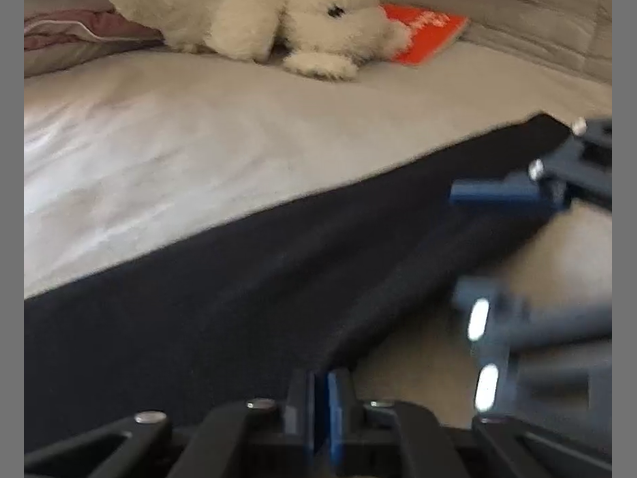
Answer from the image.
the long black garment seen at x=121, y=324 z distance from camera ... 0.21 m
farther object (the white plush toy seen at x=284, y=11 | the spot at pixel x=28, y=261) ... The white plush toy seen at x=284, y=11
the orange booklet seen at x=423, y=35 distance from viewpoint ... 0.59 m
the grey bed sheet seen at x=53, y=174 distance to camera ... 0.31 m
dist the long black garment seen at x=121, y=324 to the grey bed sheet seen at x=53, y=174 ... 0.16 m
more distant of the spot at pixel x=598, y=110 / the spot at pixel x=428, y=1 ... The spot at pixel x=428, y=1
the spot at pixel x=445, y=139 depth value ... 0.38 m
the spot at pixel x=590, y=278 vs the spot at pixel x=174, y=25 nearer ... The spot at pixel x=590, y=278
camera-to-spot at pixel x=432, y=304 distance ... 0.22 m
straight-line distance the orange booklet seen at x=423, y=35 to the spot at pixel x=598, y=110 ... 0.24 m
